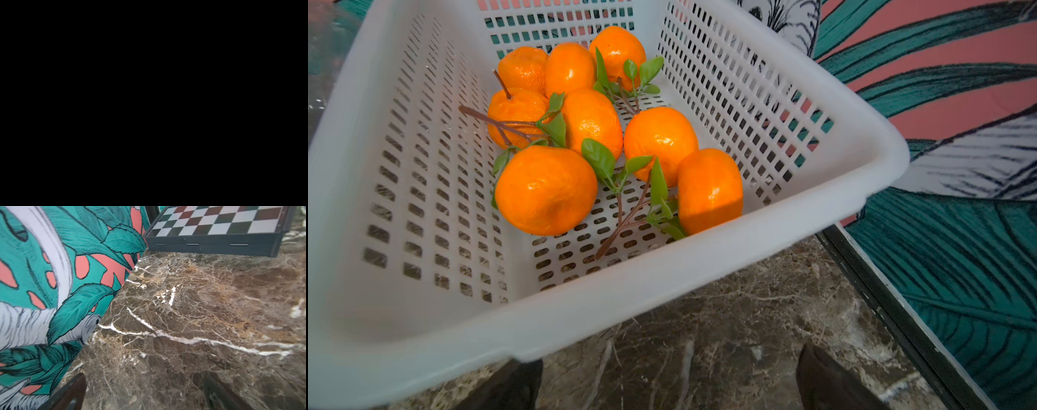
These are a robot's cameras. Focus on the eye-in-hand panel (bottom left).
Does the black-and-white chessboard at (x=216, y=220) lie left or right of the jaws?
right
Given the gripper's current pointing direction, how far ahead of the fingertips is the black-and-white chessboard at (x=216, y=220)? Report lengths in centimeters. Just the number.
20.1
In the wrist cam view, is the black-and-white chessboard at (x=216, y=220) up or down from where the gripper points, and by how much? Report lengths in centimeters.
up by 12.5
